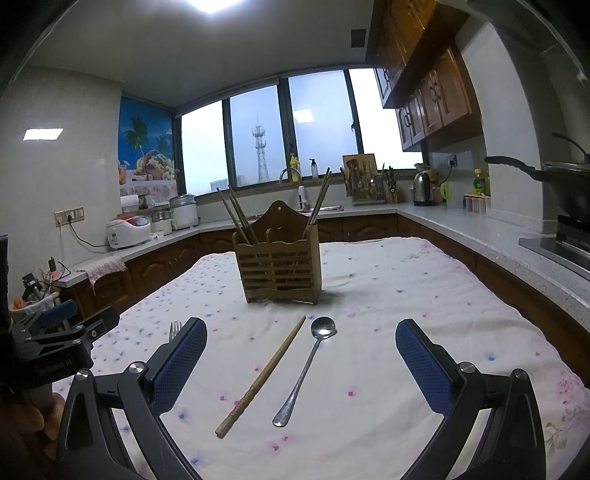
**Which is closer to the camera if you compare the slatted wooden holder at (279, 266) and the ribbed wooden chopstick at (264, 376)?**
The ribbed wooden chopstick.

**What's the depth of the steel spoon at (308, 365) in this frame? Measure in millimetres.**
~245 mm.

**Tell me the distance from the camera to the surface at (364, 185). Measure in millimetres.**
~1712 mm.

**Say the depth of the surface at (453, 342). Measure in millimetres.**
~223 mm.

**Checking: how far is the surface at (159, 191) from my camera right now? Measure in millimetres.**
~1973 mm.

**Estimate the distance between the camera and the surface at (483, 205). Measure in millimetres.**
~794 mm.

